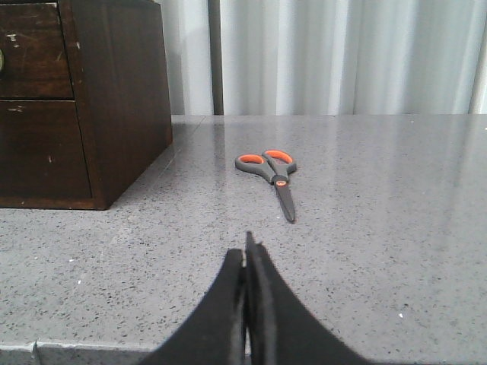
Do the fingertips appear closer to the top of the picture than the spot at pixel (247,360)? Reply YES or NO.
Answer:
YES
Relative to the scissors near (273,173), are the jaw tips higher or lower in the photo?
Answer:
lower
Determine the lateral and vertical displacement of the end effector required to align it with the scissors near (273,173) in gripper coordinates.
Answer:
1.3in right, 3.5in down
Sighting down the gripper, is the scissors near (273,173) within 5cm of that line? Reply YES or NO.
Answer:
NO
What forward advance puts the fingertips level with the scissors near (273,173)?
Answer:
12.9in
